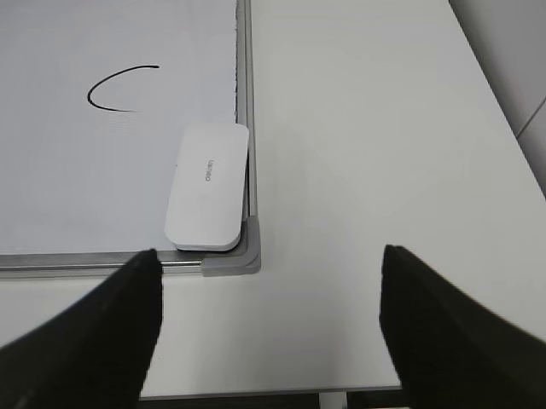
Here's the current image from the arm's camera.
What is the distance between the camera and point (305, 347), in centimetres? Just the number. 30.3
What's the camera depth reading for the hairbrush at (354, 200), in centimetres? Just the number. not in view
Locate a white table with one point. (368, 153)
